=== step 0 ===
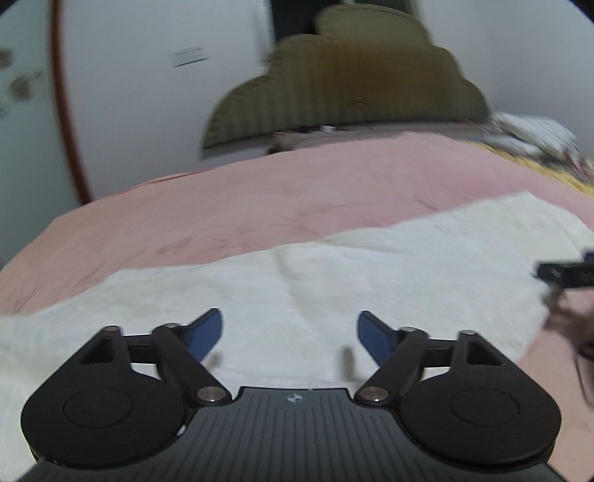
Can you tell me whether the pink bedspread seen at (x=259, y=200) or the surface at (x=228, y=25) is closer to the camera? pink bedspread seen at (x=259, y=200)
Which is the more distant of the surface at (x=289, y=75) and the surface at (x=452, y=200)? surface at (x=289, y=75)
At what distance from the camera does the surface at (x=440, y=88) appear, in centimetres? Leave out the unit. 139.8
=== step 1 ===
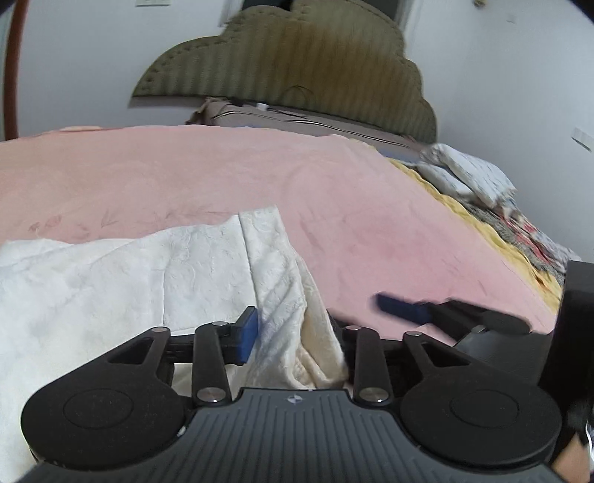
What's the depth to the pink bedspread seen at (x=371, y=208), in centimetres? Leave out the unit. 46.3
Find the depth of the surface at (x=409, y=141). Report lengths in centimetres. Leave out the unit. 171.2
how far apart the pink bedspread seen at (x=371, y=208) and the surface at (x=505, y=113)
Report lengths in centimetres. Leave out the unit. 179.4
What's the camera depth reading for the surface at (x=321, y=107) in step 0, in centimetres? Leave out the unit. 136.1
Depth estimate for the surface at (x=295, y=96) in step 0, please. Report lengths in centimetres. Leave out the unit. 130.0
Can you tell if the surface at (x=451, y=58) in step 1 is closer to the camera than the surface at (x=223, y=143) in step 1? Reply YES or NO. NO
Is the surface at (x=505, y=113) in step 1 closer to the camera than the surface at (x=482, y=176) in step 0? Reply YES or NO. NO
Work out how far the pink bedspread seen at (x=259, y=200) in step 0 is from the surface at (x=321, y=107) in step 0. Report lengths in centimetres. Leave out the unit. 120.9
